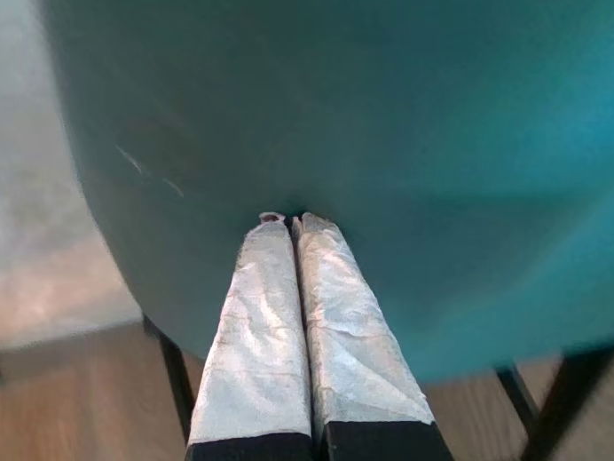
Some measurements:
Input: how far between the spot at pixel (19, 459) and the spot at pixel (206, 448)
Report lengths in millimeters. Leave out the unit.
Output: 766
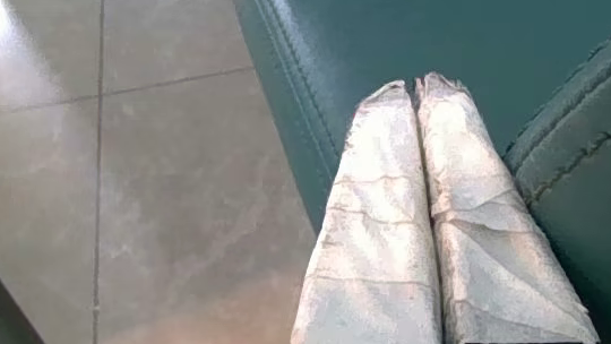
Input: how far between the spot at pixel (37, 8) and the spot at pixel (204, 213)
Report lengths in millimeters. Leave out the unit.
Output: 576
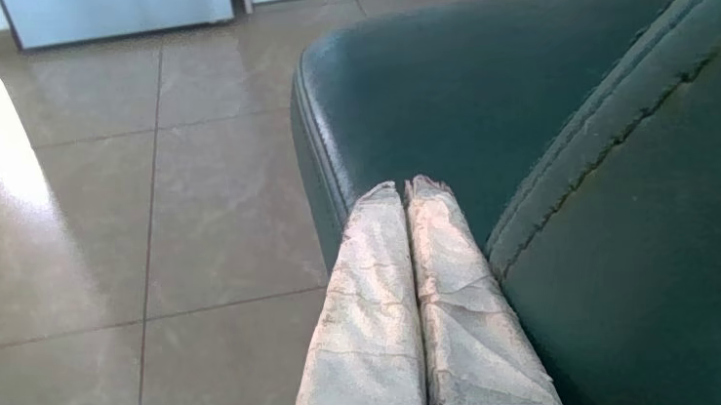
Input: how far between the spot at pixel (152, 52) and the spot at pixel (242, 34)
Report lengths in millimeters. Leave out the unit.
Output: 233
